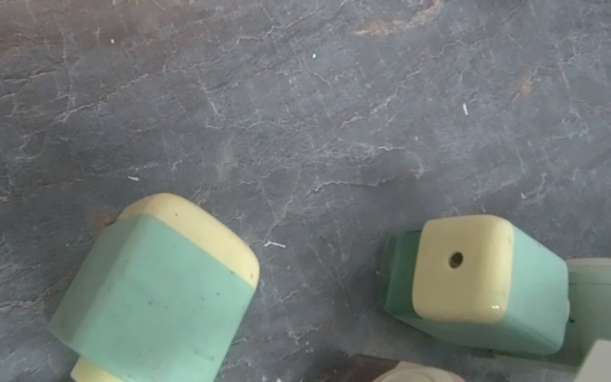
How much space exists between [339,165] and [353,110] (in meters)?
0.040

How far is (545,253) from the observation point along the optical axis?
0.300 meters

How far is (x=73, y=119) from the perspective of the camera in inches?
8.94

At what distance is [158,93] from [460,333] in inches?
8.52

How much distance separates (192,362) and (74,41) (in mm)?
166

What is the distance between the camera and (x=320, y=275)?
0.306 m

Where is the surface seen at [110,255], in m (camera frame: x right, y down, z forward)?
(-0.073, 0.023, 0.172)

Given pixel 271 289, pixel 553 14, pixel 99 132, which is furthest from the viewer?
pixel 553 14

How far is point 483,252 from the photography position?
27.8 cm

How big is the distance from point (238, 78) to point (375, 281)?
0.149 m

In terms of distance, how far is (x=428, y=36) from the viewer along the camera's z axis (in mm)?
400

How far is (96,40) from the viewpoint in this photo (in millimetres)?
240

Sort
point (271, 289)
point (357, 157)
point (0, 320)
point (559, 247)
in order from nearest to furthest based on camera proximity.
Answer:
point (0, 320)
point (271, 289)
point (357, 157)
point (559, 247)

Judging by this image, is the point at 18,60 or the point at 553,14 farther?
the point at 553,14

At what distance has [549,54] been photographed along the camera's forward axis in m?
0.495

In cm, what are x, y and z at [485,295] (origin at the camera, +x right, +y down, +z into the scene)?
(8.5, 4.8, 27.0)

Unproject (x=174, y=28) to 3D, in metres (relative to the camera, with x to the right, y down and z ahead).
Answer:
(-0.077, -0.089, 0.269)

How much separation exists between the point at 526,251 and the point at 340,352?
0.373 feet

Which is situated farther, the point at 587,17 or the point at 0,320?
the point at 587,17

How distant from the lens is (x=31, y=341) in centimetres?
20.3

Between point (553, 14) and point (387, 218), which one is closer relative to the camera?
point (387, 218)

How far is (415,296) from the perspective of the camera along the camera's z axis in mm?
298

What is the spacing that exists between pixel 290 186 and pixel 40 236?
0.486 feet
